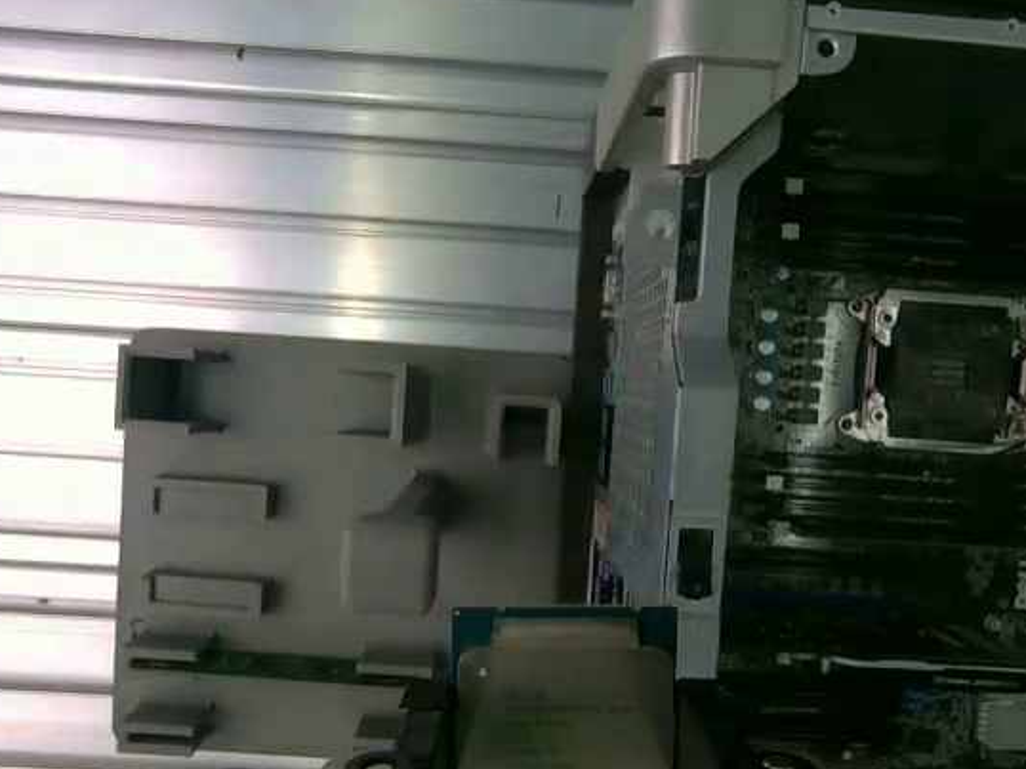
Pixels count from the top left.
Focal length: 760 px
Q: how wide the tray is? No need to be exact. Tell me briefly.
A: The true width of the tray is 22 cm.
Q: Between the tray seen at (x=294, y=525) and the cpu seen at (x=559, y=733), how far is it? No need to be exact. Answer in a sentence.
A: The 3D distance between the cpu and the tray comes to 26 cm.
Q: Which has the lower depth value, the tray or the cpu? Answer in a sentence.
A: Depth-wise, of the tray and the cpu, the nearer is the cpu.
